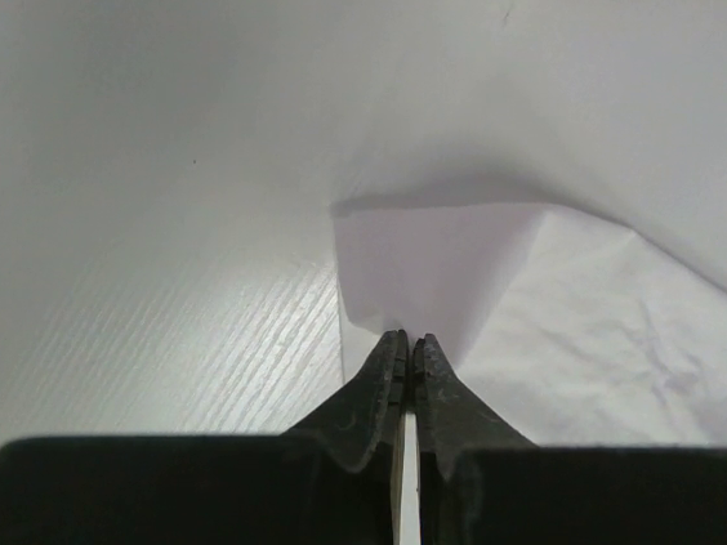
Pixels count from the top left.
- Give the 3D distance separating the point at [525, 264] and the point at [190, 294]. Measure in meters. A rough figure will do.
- Approximately 0.15 m.
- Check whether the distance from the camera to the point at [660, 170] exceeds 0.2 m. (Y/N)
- Y
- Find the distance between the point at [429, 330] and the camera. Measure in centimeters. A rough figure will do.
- That's 26 cm.
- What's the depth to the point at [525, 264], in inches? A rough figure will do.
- Around 10 in.
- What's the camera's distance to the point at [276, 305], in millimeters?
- About 240 mm.
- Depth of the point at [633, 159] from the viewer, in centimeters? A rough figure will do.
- Estimated at 26 cm.
